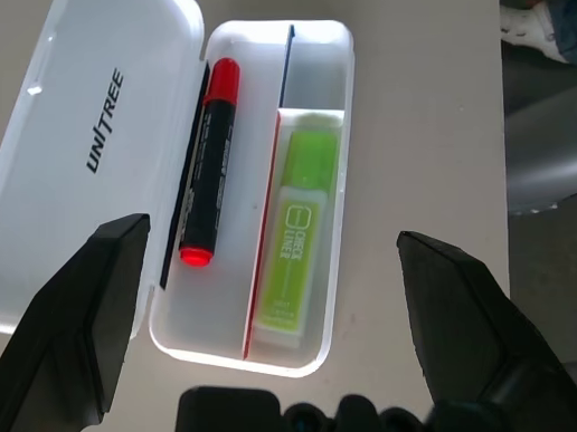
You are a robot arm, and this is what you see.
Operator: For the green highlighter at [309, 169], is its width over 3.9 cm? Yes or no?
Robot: no
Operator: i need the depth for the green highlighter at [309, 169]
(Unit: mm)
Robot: 228 mm
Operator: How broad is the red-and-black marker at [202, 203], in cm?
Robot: 1.7 cm
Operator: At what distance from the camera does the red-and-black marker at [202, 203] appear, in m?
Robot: 0.231 m
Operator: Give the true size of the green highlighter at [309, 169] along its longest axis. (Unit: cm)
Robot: 11.1 cm
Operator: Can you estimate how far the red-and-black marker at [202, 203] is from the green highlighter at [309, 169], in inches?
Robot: 2.3 in
